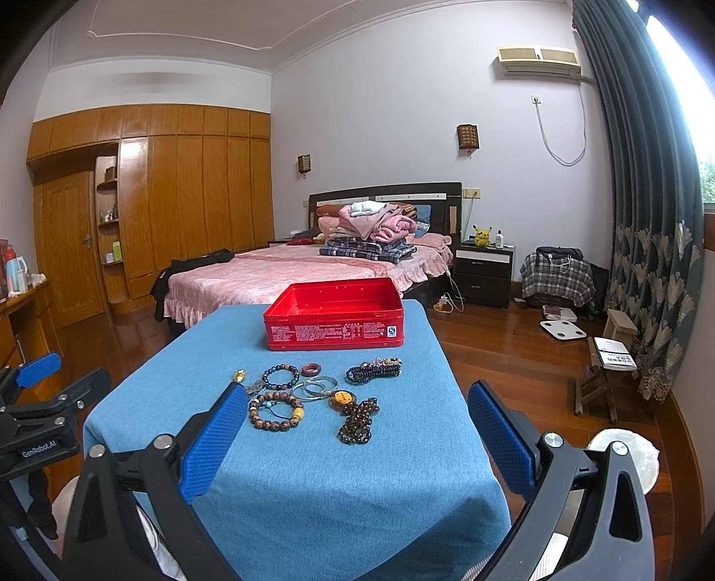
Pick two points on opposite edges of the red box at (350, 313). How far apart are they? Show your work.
Physical span ≈ 23.2 cm
Endpoints: (264, 318), (403, 311)
Span in pixels = √((403 - 264)² + (318 - 311)²) = 139 px
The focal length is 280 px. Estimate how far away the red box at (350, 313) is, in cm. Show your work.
Depth = focal length × physical span / span in pixels = 280 × 23.2 / 139 = 46.7 cm
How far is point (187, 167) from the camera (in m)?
2.578
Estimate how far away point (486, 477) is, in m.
0.198
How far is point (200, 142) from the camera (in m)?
2.613
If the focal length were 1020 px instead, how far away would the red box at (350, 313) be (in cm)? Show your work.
Depth = focal length × physical span / span in pixels = 1020 × 23.2 / 139 = 170.2 cm
